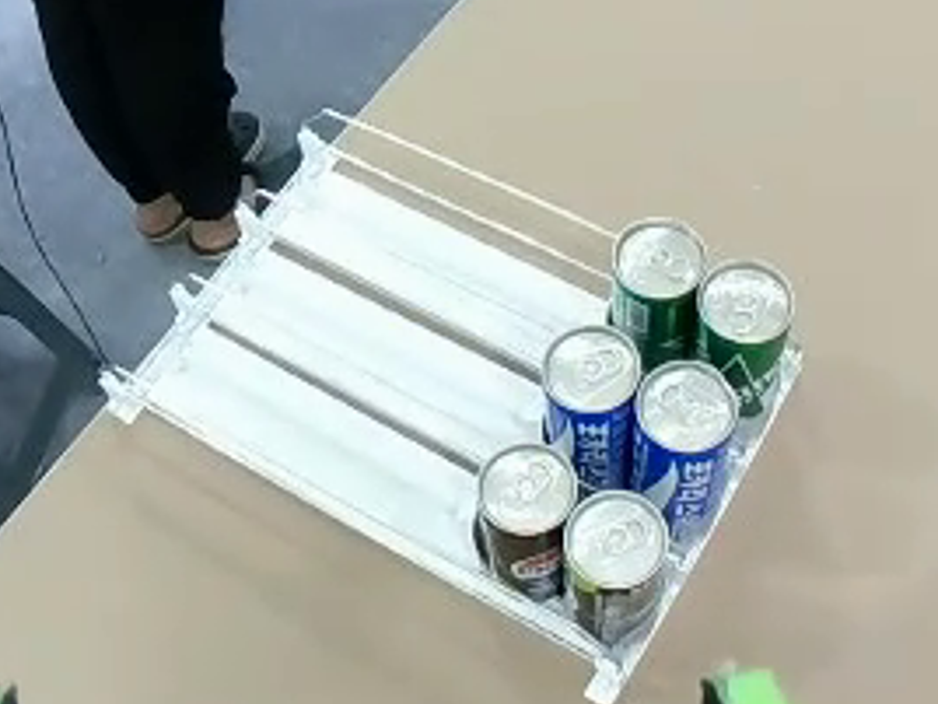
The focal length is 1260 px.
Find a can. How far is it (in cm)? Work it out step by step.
Pixel: (684, 408)
Endpoints: (635, 448), (729, 459)
Apparent size = √((729 − 635)² + (459 − 448)²) = 95 px
Actual size ≈ 4.9 cm
Depth = focal length × actual size / apparent size = 1260 × 4.9 / 95 = 65.0 cm
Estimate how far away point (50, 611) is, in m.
0.77
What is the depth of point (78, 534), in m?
0.79
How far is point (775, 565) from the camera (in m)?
0.71
